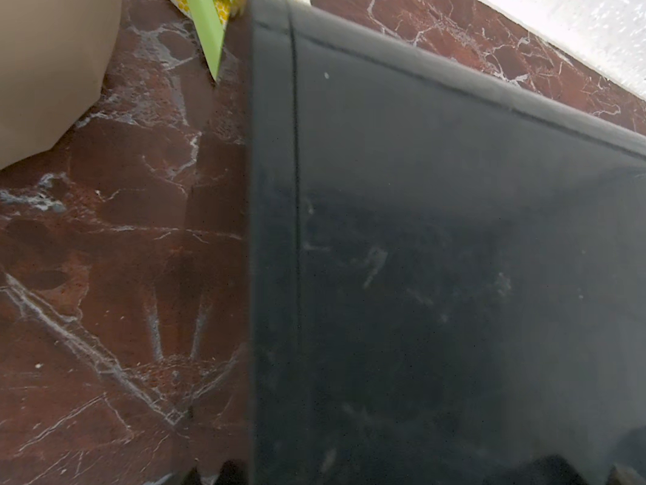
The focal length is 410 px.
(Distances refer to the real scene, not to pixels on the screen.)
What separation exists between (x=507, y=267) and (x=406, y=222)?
0.031m

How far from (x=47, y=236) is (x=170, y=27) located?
141 mm

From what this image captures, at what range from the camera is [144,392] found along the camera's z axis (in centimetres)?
22.8

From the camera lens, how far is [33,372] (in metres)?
0.217

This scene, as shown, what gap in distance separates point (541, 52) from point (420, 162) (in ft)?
1.495

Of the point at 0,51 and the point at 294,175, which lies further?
the point at 0,51

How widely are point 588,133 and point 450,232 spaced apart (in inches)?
3.12

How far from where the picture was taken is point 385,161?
9.4 centimetres

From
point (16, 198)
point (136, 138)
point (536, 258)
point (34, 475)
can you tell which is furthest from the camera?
point (136, 138)

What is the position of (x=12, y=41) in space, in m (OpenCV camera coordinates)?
(-0.094, -0.058, 0.151)

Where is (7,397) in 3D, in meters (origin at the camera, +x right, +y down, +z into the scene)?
(-0.137, 0.066, 0.211)

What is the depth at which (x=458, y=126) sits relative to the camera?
107mm

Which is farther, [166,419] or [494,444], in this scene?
[166,419]

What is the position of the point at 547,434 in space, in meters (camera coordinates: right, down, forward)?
(0.052, 0.042, 0.085)

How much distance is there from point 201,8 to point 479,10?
0.946ft

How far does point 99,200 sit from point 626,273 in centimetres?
25.1

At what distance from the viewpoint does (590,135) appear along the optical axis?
0.130 metres

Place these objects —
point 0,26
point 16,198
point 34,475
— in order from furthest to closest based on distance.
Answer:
point 16,198, point 34,475, point 0,26

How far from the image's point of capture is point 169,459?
22.3 cm

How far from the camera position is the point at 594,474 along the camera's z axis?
0.087 m

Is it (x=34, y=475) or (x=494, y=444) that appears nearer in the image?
(x=494, y=444)

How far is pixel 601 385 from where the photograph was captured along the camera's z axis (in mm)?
97

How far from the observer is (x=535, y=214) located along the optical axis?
0.109 meters
